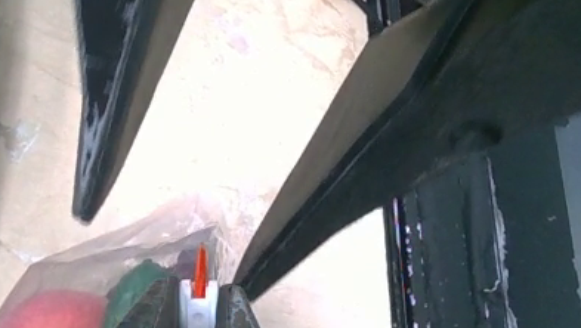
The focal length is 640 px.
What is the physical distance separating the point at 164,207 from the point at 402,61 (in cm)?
32.6

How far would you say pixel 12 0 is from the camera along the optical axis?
453 mm

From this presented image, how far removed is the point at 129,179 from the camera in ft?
1.38

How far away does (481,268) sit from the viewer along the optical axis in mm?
428

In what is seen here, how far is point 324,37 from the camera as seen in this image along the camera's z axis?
47.8 cm

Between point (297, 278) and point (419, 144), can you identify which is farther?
point (297, 278)

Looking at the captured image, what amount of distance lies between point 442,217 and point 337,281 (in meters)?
0.08

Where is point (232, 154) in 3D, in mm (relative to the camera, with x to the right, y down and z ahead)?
(-41, -6, 437)

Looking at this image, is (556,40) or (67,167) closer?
(556,40)

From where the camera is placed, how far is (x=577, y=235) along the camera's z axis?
1.452ft

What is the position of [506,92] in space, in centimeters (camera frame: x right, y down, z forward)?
(3.1, -1.0, 9.6)

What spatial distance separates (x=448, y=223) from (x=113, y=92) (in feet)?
1.14

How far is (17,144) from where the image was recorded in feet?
1.37

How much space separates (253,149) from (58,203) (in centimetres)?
13.6

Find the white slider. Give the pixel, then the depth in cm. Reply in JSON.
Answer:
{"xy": [195, 311], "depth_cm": 12.3}

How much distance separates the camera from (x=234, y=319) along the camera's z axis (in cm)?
11.4

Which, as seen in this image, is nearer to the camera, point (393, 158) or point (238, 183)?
point (393, 158)

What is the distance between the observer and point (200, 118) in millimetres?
442
